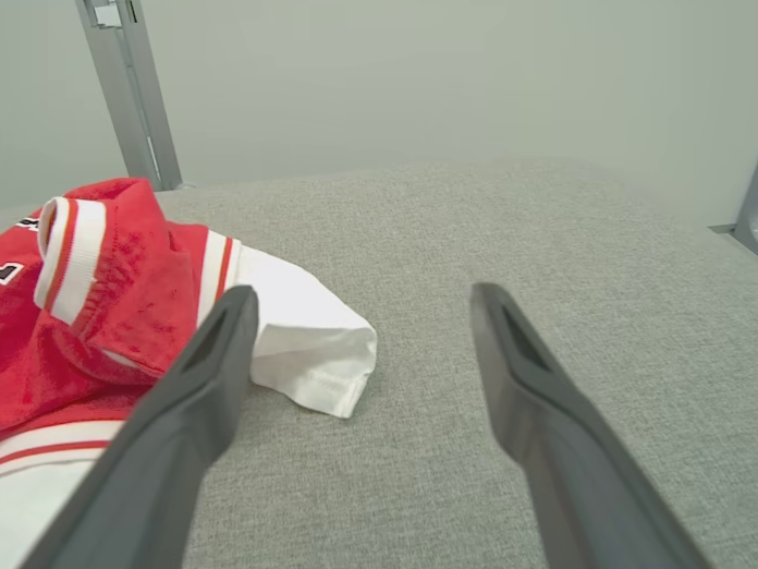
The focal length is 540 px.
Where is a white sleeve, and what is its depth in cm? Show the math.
Pixel: (314, 349)
Edge pixels: (266, 386), (318, 281)
Apparent size = √((318 − 266)² + (386 − 281)²) = 117 px
Actual size ≈ 5.6 cm
Depth = focal length × actual size ÷ apparent size = 540 × 5.6 ÷ 117 = 25.8 cm
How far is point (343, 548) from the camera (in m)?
0.196
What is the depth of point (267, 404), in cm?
24.9
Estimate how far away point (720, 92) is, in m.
0.799
